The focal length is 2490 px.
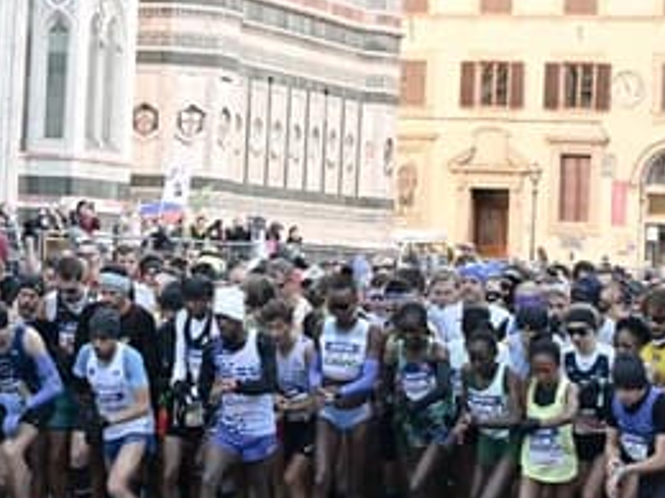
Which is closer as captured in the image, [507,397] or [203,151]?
[507,397]

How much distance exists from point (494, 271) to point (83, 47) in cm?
1122

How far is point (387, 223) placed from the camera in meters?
49.8

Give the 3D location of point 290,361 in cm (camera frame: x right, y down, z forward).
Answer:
(-24, 64, 1422)

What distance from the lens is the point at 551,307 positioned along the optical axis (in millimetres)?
15590

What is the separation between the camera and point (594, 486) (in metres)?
13.4

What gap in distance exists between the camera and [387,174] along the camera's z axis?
164 ft

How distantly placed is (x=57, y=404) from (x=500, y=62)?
4974 cm

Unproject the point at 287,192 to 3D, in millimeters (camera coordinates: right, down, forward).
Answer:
(-810, -1018, 45031)

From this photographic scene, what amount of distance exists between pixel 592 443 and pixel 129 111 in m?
21.9

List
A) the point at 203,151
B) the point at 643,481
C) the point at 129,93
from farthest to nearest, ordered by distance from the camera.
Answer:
the point at 203,151 → the point at 129,93 → the point at 643,481

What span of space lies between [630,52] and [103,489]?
161 ft

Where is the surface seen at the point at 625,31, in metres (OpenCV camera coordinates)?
(7.36, -5.47, 62.67)

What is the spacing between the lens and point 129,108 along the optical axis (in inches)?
1372

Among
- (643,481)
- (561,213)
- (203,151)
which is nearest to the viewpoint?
(643,481)

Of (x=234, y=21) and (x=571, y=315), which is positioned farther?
(x=234, y=21)

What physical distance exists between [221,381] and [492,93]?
165ft

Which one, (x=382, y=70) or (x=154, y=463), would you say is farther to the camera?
(x=382, y=70)

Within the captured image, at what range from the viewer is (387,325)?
14869 mm

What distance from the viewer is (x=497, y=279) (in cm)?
2020

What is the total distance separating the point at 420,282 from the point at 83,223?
546 inches

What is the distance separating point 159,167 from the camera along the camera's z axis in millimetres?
41468

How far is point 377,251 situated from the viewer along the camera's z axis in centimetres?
4770
